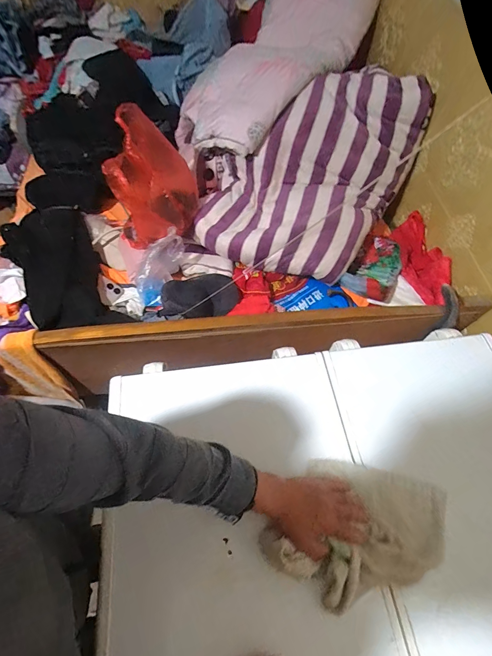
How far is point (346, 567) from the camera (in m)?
0.474
